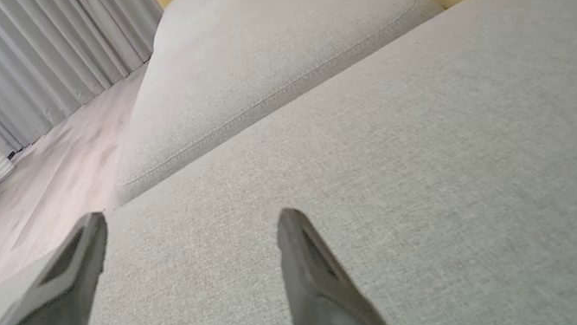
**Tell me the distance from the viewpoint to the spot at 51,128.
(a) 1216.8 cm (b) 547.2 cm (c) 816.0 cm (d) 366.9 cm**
d

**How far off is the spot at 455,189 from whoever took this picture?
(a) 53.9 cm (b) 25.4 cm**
b

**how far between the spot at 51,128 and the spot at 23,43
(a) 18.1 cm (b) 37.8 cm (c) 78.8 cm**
c

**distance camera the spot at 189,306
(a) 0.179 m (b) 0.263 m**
b

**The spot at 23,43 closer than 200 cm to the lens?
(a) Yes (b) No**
b

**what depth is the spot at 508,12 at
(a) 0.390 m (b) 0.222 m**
a

